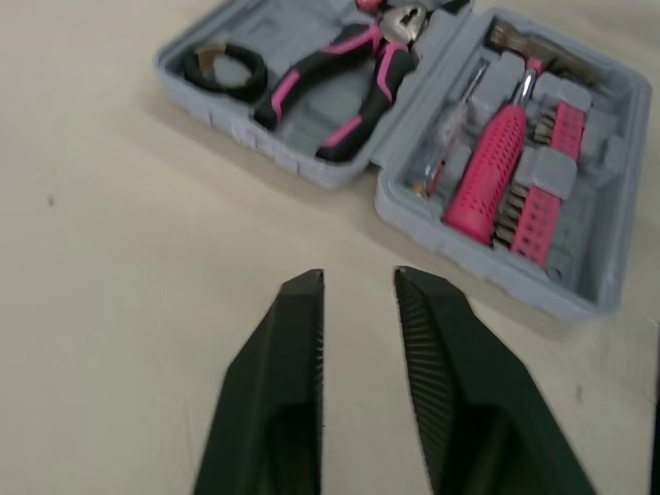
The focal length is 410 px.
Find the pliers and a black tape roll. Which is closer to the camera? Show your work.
Pliers: at (386, 40), depth: about 24.2 cm
Black tape roll: at (198, 61), depth: about 21.3 cm
Compare the depths: 21.3 < 24.2
Closer: black tape roll
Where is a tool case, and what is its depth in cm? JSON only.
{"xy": [613, 119], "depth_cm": 25.5}
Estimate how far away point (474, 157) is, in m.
0.211
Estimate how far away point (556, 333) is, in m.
0.185
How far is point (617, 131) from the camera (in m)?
0.245
